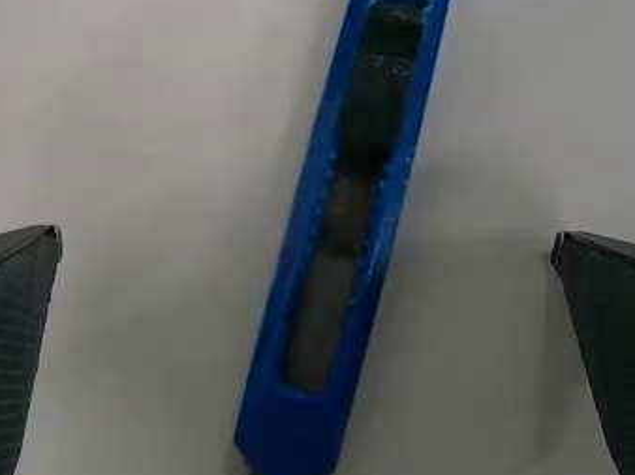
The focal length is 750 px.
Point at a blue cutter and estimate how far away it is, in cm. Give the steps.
Pixel: (340, 235)
Edges: (297, 190), (397, 216)
Span in the image = sqrt((397 - 297)**2 + (216 - 190)**2) = 103 px
Actual span ~ 1.4 cm
Distance = focal length * actual span / span in the image = 750 * 1.4 / 103 = 10.2 cm
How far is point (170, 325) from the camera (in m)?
0.103
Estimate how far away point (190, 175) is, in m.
0.109
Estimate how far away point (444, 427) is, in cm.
9.9
